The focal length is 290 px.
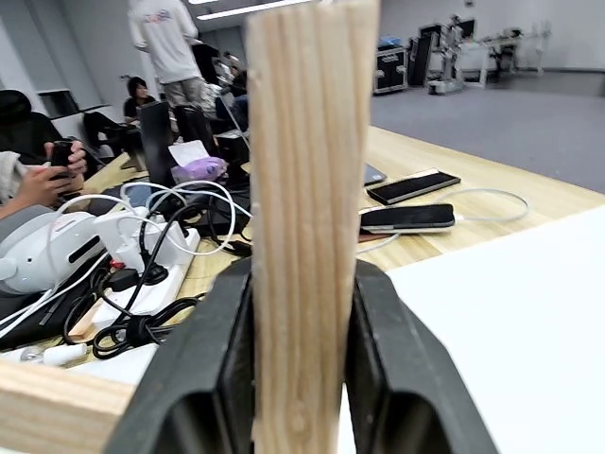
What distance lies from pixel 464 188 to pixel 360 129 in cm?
55.8

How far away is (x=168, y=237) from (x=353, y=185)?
1.340 feet

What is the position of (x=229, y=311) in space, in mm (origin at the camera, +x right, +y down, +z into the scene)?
(-17, 15, 65)

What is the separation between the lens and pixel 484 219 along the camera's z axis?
43.8 centimetres

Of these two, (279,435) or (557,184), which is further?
(557,184)

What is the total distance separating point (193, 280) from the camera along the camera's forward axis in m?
0.420

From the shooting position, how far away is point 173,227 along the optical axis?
421mm

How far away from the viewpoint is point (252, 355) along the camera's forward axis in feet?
0.231

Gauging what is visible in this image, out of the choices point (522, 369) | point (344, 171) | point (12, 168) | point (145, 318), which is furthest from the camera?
point (12, 168)

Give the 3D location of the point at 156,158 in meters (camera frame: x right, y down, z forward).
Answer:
(-0.370, -0.216, 0.729)

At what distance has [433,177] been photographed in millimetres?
578

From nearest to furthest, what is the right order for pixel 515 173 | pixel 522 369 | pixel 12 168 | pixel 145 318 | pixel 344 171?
pixel 344 171 < pixel 522 369 < pixel 145 318 < pixel 515 173 < pixel 12 168

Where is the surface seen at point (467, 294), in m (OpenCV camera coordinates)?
(0.178, 0.055, 0.309)

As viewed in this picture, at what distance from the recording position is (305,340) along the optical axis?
6.9 centimetres

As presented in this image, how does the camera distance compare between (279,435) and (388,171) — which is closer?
(279,435)

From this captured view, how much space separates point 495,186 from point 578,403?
414 millimetres

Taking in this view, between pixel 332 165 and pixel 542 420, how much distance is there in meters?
0.260

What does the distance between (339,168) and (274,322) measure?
0.125ft

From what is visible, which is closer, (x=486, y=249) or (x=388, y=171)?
(x=486, y=249)

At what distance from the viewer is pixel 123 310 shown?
1.110ft

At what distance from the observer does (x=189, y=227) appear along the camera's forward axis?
506 mm

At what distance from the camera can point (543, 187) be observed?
498 millimetres

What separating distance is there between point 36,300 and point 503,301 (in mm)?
574
